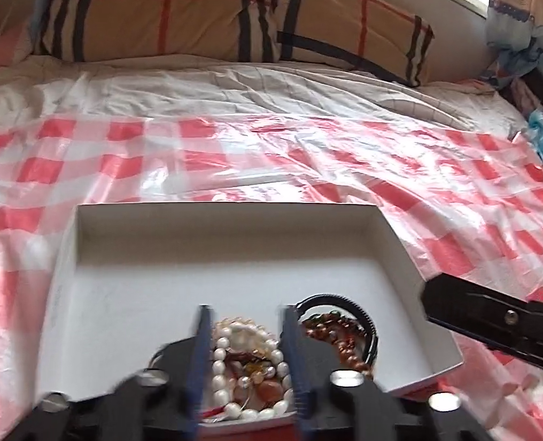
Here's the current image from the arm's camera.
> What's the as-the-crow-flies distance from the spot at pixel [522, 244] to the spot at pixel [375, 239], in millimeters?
approximately 263 mm
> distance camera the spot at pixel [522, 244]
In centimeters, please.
approximately 37.3 cm
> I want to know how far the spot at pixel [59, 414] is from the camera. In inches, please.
approximately 2.3 in
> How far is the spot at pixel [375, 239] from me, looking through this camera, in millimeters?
approximately 326 mm
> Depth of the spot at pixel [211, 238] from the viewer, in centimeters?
approximately 29.0 cm
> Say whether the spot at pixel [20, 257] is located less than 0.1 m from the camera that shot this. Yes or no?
no
